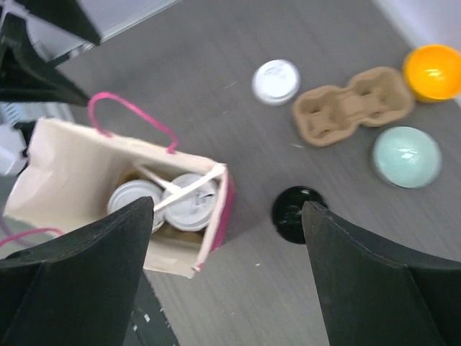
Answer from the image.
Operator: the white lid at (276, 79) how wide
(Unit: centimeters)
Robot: 9.5 centimeters
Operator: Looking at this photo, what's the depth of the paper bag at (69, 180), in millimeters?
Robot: 355 millimeters
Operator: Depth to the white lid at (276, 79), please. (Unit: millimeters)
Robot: 559 millimeters
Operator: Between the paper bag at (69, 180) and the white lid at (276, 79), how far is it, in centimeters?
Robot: 40.7 centimeters
